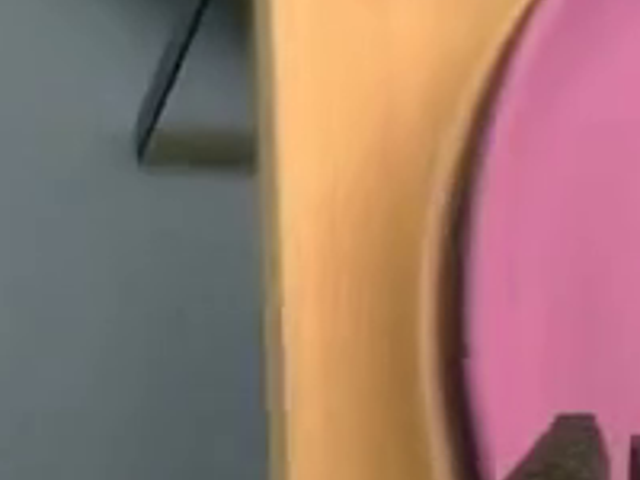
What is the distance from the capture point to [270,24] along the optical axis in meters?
0.184

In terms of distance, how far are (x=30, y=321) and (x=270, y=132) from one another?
14.2cm

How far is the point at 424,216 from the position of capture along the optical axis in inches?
7.09

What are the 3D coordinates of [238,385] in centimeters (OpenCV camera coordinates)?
(-2.2, 4.3, 31.2)

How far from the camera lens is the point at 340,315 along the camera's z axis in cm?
17.2

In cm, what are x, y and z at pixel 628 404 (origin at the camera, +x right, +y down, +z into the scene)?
(5.0, 2.7, 16.4)

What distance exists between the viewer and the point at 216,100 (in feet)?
1.091

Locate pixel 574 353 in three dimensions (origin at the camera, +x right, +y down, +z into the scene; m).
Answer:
(0.040, 0.018, 0.160)

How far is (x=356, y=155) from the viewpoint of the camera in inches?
7.09

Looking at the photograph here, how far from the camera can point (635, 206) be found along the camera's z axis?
171 millimetres

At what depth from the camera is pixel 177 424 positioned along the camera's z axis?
0.303 meters

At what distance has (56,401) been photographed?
296 mm

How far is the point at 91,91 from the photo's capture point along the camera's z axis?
1.053 feet
